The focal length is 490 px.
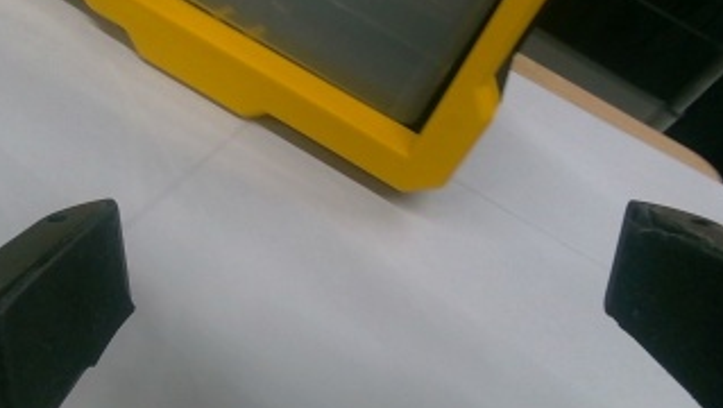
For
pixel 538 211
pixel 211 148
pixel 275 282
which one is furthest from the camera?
pixel 538 211

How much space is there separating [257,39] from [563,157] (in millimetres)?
174

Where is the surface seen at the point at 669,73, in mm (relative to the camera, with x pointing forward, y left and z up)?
(1305, -780, 331)

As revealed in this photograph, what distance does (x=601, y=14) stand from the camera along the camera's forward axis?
1.30m

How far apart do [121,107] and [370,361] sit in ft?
0.40

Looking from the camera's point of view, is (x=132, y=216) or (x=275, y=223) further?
(x=275, y=223)

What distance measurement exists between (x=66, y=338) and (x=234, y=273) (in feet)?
0.27

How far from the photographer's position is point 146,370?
0.376 feet

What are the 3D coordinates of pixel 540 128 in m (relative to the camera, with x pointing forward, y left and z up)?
(0.284, -0.099, 0.043)

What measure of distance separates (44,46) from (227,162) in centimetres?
8.2

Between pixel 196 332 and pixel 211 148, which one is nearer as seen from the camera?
pixel 196 332

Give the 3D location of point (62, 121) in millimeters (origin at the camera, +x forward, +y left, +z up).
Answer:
(153, 98, 27)

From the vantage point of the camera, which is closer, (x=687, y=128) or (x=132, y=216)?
(x=132, y=216)

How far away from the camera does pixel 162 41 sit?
179 mm

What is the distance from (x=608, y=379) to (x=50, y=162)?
0.640ft

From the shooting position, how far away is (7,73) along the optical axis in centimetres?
15.7

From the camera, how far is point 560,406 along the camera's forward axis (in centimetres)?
15.8

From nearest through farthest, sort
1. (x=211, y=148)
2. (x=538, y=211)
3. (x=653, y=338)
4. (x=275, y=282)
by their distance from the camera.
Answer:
(x=653, y=338) < (x=275, y=282) < (x=211, y=148) < (x=538, y=211)

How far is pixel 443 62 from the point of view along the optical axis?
162 mm

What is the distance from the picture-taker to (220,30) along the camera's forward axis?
17.7 cm

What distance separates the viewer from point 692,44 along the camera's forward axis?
1253 mm

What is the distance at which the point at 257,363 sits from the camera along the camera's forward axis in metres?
0.13
